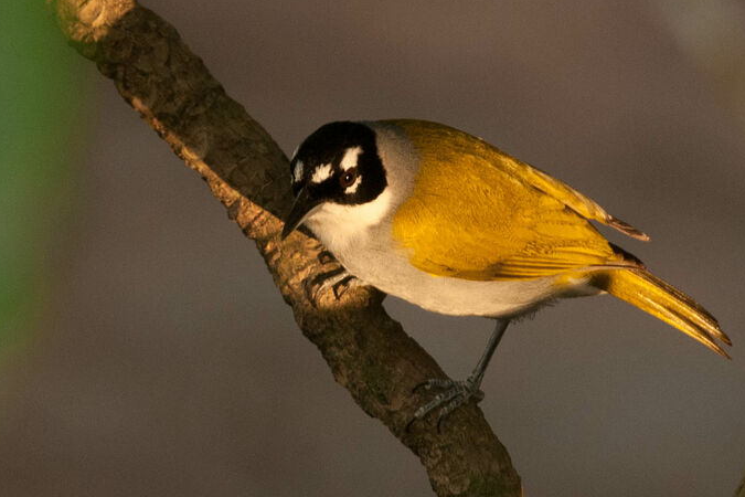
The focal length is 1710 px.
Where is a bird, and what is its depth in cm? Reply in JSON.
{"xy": [464, 234], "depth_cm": 58.0}
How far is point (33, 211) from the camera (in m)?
0.260
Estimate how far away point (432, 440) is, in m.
0.472
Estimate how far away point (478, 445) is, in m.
0.474
